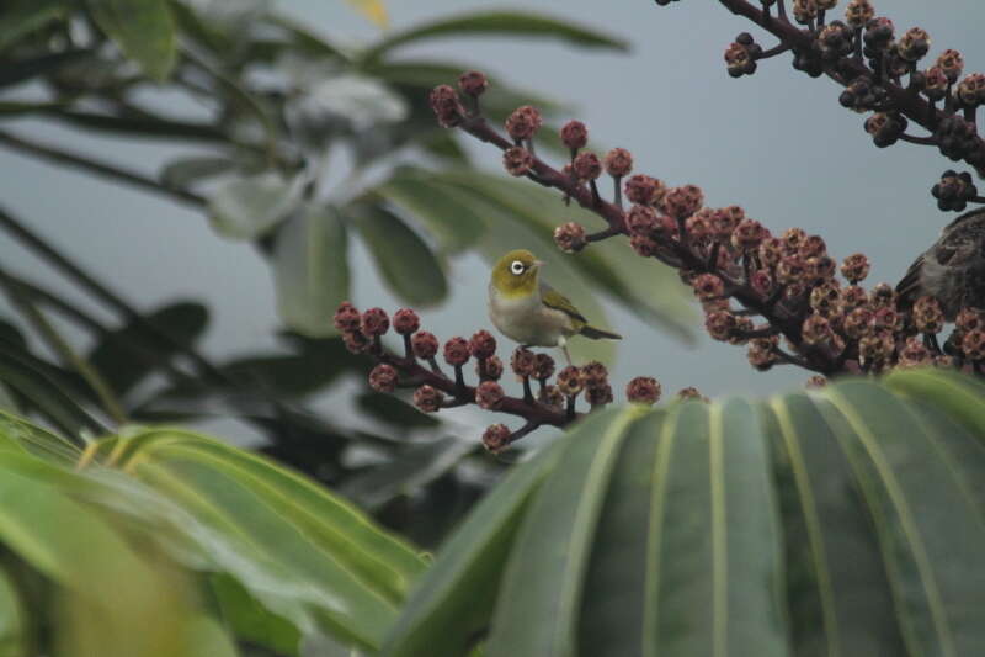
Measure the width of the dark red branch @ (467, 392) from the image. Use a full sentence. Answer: Edge to edge, the dark red branch @ (467, 392) spans 0.01 meters.
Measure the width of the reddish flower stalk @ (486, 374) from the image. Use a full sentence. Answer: Edge to edge, the reddish flower stalk @ (486, 374) spans 0.08 meters.
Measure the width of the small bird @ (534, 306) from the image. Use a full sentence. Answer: Edge to edge, the small bird @ (534, 306) spans 0.05 meters.
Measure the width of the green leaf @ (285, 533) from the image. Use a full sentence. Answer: Edge to edge, the green leaf @ (285, 533) spans 0.08 meters.
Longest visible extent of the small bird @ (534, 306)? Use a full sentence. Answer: The true length of the small bird @ (534, 306), not its pixel size, is 0.11 meters.
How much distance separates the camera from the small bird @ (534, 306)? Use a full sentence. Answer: The depth of the small bird @ (534, 306) is 1.79 meters.
